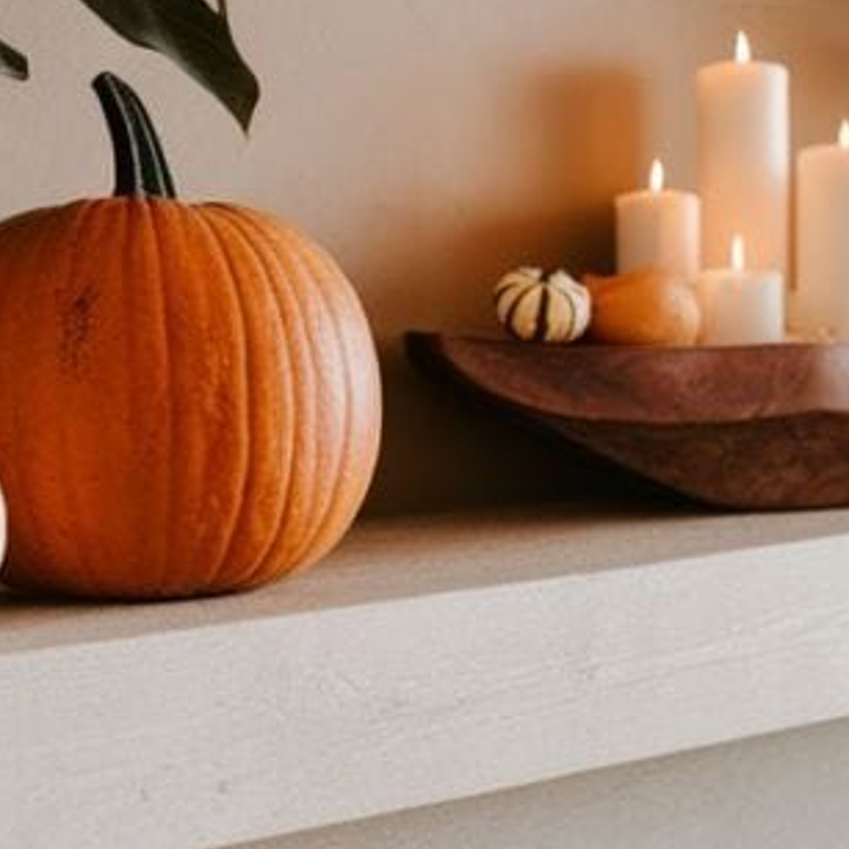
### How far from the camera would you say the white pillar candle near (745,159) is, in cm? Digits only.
245.7

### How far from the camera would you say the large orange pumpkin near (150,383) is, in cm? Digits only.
190.3

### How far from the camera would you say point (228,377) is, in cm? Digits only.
191.4

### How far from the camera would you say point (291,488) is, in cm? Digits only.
193.4

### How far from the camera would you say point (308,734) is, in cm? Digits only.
186.0

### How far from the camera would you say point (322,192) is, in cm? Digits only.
231.3

